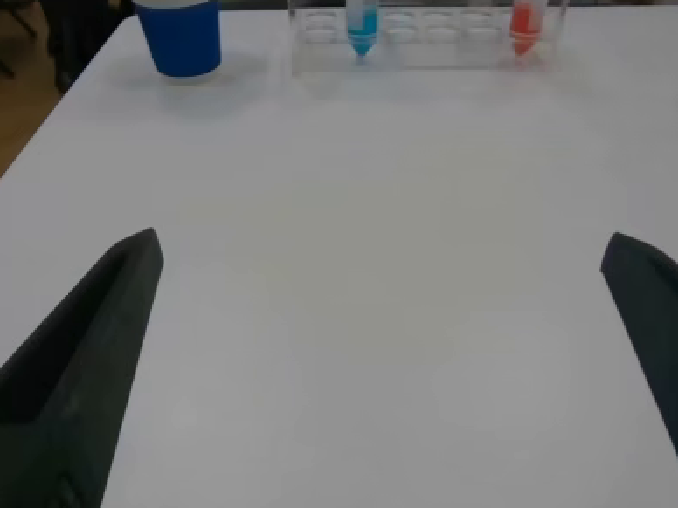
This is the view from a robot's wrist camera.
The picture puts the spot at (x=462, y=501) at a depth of 223 mm.
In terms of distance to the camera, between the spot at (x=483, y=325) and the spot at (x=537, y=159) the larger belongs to the spot at (x=537, y=159).
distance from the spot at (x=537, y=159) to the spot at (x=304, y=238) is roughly 185 mm
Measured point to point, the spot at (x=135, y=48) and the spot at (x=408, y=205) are 358 mm apart.
